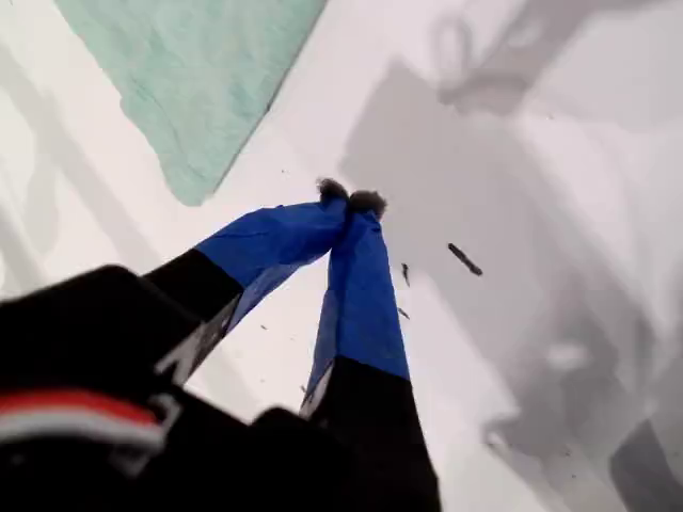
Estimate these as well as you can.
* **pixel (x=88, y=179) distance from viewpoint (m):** 0.381
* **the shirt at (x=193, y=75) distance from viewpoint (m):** 0.275
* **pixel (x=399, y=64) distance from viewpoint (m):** 0.208
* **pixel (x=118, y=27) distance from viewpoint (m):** 0.301
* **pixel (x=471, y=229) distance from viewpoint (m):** 0.209
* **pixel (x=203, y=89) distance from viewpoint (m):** 0.273
